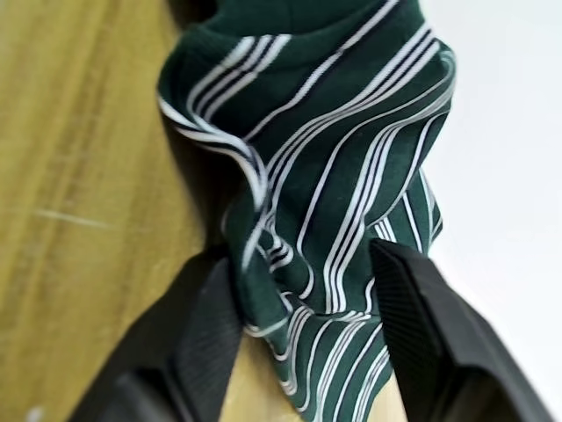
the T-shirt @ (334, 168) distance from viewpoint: 10.7 cm.
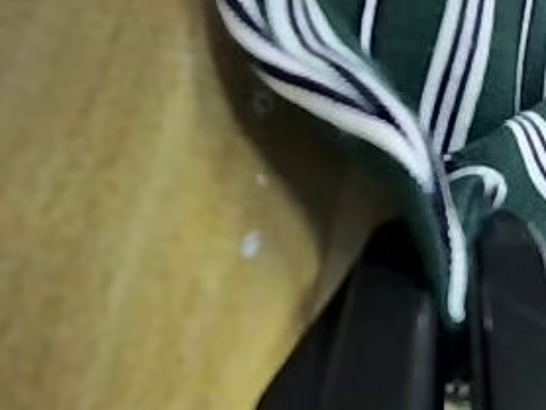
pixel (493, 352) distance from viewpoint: 6.0 cm.
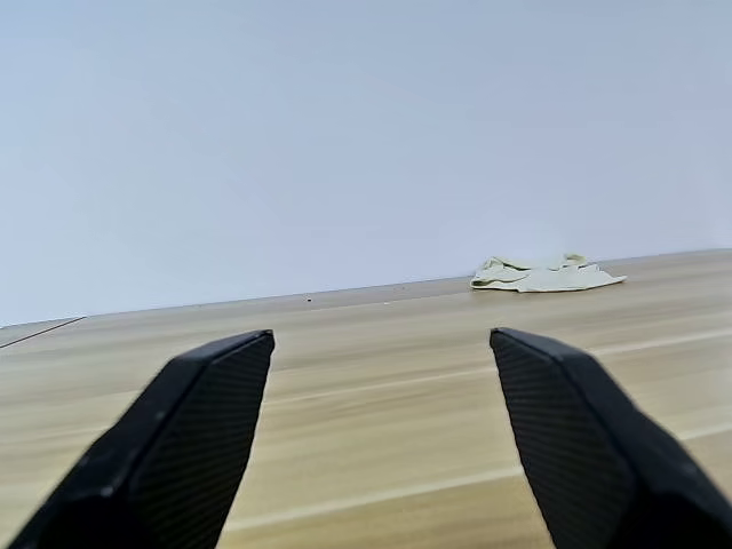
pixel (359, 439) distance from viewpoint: 19.5 cm.
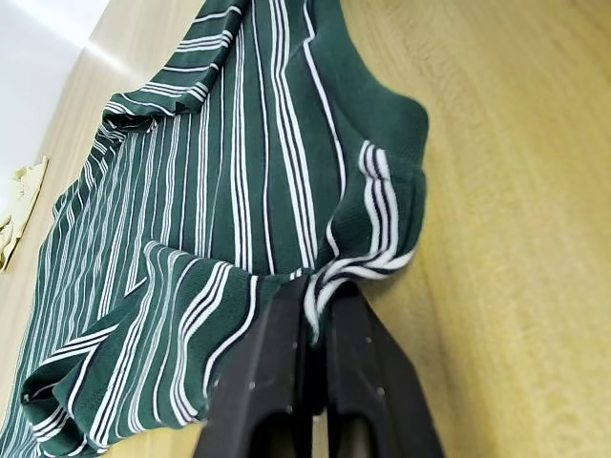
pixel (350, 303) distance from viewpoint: 7.4 cm.
